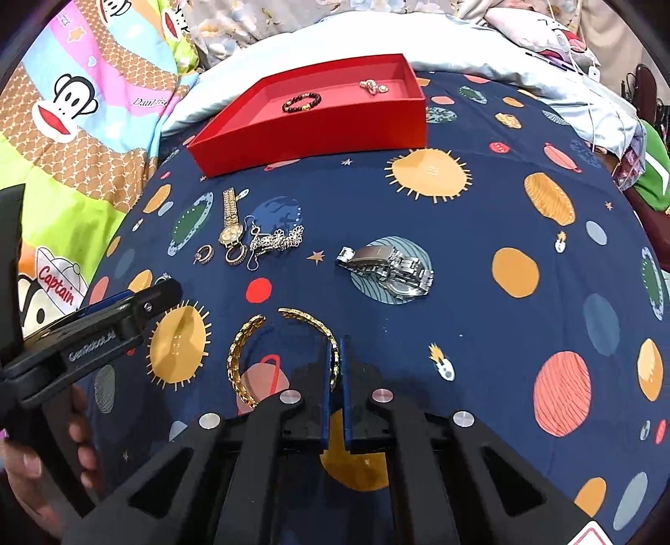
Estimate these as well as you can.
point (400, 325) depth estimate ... 14 cm
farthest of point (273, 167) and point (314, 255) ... Point (273, 167)
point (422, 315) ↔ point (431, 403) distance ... 5 cm
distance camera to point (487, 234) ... 15 cm
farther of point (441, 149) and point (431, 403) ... Point (441, 149)
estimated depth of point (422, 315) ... 14 cm
